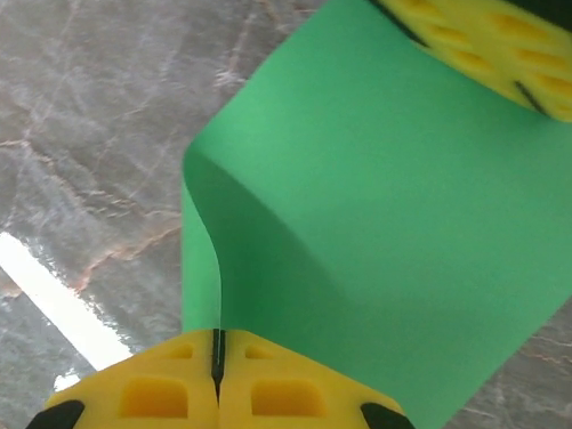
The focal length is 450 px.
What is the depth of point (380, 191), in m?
0.116
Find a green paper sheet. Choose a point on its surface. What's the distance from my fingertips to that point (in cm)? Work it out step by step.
Where the fingertips would meet: pixel (224, 352), depth ≈ 9.3 cm
Green paper sheet: pixel (384, 213), depth ≈ 11.5 cm
Forward = object depth − fingertip depth = 11.5 − 9.3 = 2.2 cm
Right of the fingertips ≈ 4.1 cm
Down from the fingertips ≈ -2.8 cm
Total distance = √(forward² + right² + down²) = √(2.2² + 4.1² + (-2.8)²) = 5.4 cm
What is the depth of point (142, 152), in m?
0.125
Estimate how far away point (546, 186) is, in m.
0.110
